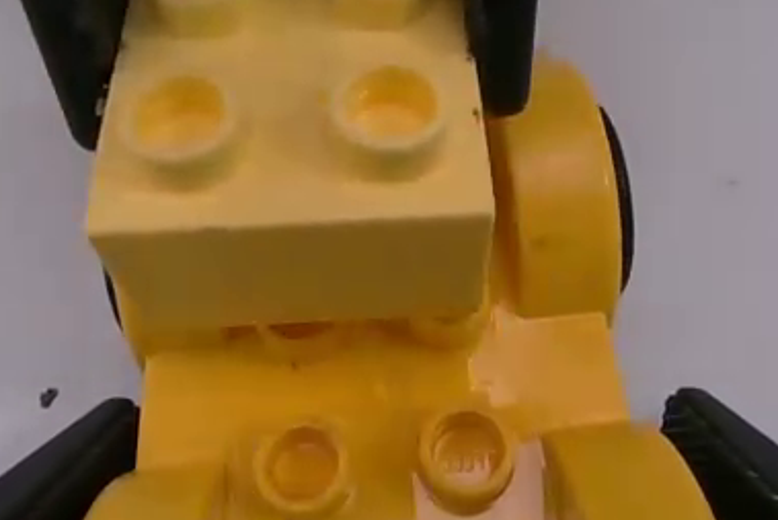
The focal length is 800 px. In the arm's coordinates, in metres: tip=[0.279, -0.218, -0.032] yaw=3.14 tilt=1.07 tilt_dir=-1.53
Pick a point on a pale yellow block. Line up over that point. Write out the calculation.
Pale yellow block: pixel (292, 202)
Going straight down, the gripper lands at: (405, 438)
Offset right in the picture ≈ -0.005 m
Offset up in the picture ≈ 0.005 m
Picture right, in the arm's axes = (cos(yaw), sin(yaw)) = (cos(3.14), sin(3.14)) = (-1.000, 0.002)
Picture up, in the arm's axes = (-sin(yaw), cos(yaw)) = (-0.002, -1.000)
Move = offset right × picture right + offset up × picture up = -0.005 × (-1.000, 0.002) + 0.005 × (-0.002, -1.000) = (0.005, -0.005) m
Goal = tip + move = (0.279, -0.218) + (0.005, -0.005) = (0.284, -0.223) m
Distance to move = √(0.005² + (-0.005)²) = 0.007 m
Lined up before the move (within 0.02 m)? 0.007 < 0.02, so yes
